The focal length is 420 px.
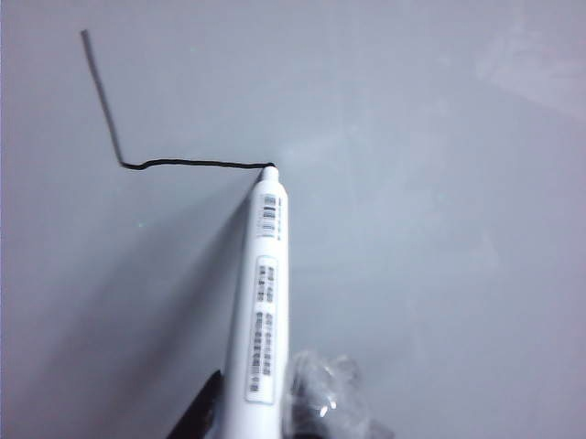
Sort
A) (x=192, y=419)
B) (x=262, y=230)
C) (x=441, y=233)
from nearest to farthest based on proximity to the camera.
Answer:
(x=192, y=419)
(x=262, y=230)
(x=441, y=233)

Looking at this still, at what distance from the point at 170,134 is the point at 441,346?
0.536 ft

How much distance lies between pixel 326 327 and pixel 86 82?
0.15 meters

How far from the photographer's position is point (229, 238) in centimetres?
19.0

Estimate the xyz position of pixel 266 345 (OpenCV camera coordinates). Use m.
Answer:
(-0.007, 0.029, 0.095)

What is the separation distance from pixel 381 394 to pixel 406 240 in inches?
3.85

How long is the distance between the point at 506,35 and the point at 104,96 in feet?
0.49

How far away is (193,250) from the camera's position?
0.640ft

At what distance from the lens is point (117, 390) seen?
0.23 metres

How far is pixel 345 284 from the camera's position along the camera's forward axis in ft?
0.65

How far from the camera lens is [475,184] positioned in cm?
16.8

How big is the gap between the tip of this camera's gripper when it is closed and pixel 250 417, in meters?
0.01

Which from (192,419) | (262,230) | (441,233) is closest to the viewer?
(192,419)

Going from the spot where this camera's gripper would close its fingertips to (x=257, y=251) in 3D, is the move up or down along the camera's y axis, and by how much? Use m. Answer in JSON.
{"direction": "up", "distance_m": 0.027}

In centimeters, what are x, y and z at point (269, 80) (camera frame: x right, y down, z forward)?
(-1.1, -5.2, 15.7)

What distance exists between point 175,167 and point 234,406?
117 mm

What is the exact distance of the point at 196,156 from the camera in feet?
0.57

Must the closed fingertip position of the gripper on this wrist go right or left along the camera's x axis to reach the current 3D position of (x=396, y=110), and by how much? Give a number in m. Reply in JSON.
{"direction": "right", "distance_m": 0.046}

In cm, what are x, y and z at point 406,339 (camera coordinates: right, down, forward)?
(5.5, 6.1, 21.0)

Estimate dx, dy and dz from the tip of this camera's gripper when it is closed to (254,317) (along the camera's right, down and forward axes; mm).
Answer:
(-2, -13, 6)

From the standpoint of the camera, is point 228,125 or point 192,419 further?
point 228,125

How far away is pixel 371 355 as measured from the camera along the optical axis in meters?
0.22

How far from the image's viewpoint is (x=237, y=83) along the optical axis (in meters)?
0.16

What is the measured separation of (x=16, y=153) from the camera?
180 mm

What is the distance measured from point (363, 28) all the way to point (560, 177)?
9.6 cm

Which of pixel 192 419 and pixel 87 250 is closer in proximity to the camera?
pixel 192 419

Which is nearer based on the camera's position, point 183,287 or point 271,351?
point 271,351
